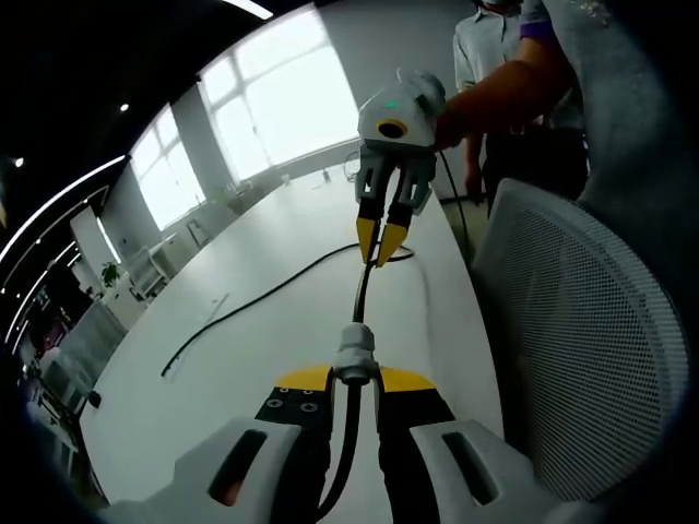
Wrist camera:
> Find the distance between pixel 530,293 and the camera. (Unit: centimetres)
22cm
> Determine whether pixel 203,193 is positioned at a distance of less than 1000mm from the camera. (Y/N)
N
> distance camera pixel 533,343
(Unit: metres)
0.19m
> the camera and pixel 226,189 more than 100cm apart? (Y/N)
Y
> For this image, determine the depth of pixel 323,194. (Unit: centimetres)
110cm
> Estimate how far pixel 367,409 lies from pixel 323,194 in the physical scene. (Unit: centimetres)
102cm
